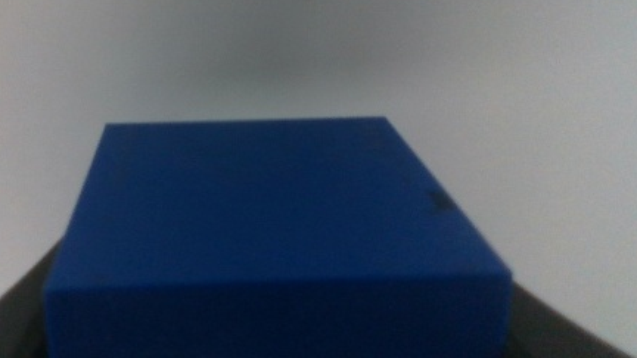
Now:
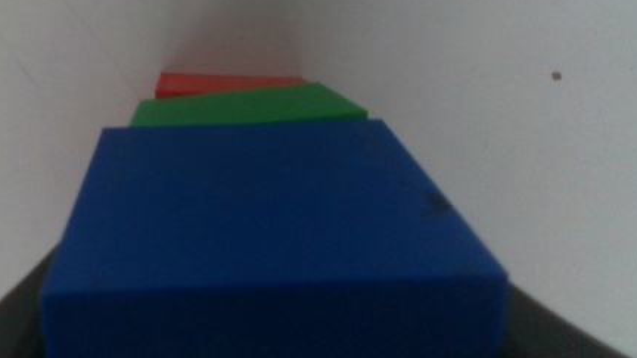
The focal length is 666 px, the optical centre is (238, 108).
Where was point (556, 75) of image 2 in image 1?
out of view
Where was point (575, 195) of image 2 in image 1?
out of view
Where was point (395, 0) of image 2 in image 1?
out of view
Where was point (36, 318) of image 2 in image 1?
on the gripper
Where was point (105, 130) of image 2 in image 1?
moved
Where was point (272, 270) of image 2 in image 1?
on the gripper
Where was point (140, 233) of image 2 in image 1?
on the gripper
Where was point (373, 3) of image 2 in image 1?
out of view
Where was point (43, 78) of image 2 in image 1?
out of view
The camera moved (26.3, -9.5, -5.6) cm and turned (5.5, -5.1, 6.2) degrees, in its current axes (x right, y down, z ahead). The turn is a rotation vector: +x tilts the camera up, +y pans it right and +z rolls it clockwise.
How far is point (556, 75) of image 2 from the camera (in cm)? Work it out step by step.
In image 1: out of view, so can't triangulate
Estimated depth: about 23.2 cm
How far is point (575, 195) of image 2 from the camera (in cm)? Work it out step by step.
In image 1: out of view, so can't triangulate
Estimated depth: about 23.8 cm
